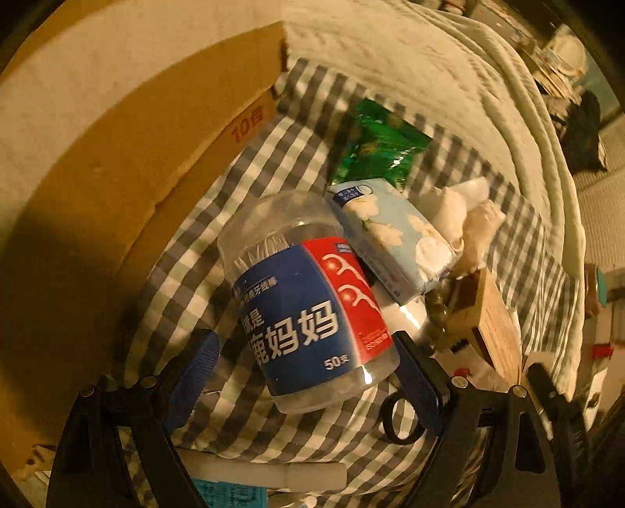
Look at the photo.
Q: Quick one: depth of the green packet near <383, 144>? No need to be exact.
A: 14 centimetres.
Q: I'd like the distance from the camera to the checked cloth near <250, 164>. No need to be exact.
A: 15 centimetres.
Q: The white stick near <265, 472> and the spot at pixel <290, 407>: which one is nearer to the camera?
A: The spot at pixel <290, 407>.
Q: Please tell me whether the spot at pixel <159, 286> or the cardboard box near <116, 156> is farther from the camera.
A: The spot at pixel <159, 286>.
